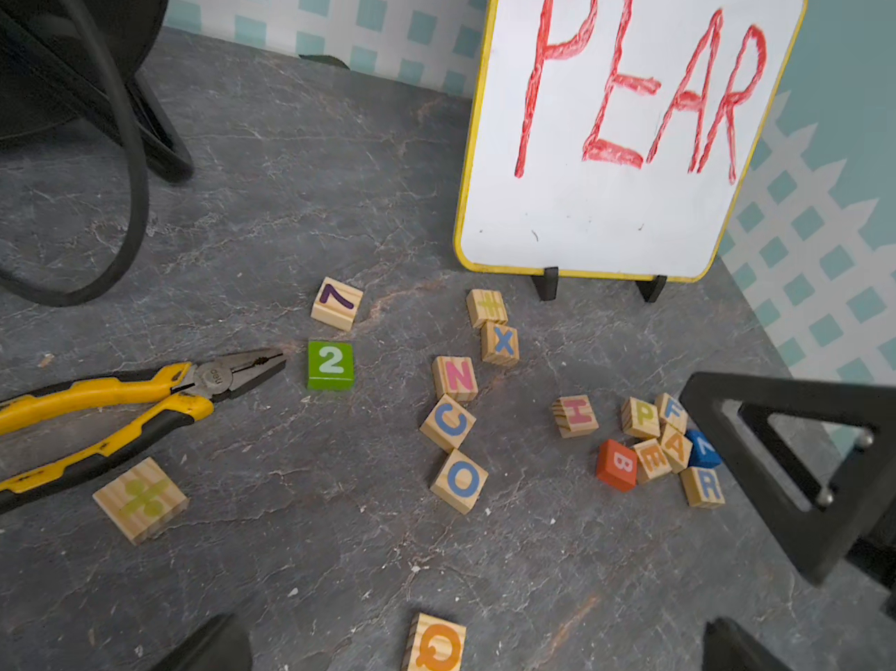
Would an on-camera flash light the wooden block at (141,499) less strongly than the red cube at (618,464)? Answer: no
If something were placed exactly halfway between the red cube at (618,464) and the wooden block at (141,499), would it appear to the left of the red cube at (618,464)? Answer: yes
If I want to set a napkin beside the red cube at (618,464) on the side facing the wooden block at (141,499), which side of the red cube at (618,464) is that in the image, left or right? Answer: left
If this photo were printed on thin paper and viewed from the front, which side would the whiteboard at (586,194) be on, right or left? Answer: right
Which vertical edge of the picture, right or left, is furthest from the whiteboard at (586,194)? Answer: left
